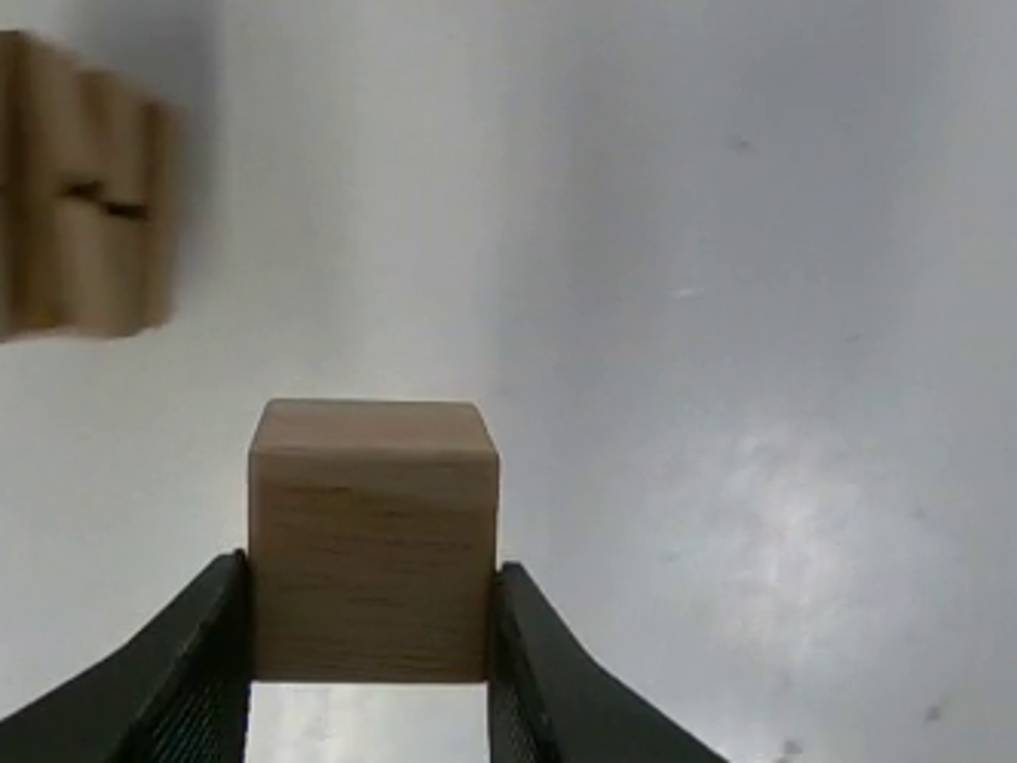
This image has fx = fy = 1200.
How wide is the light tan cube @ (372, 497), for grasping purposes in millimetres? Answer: 30 mm
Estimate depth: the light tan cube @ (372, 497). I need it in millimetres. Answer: 146 mm
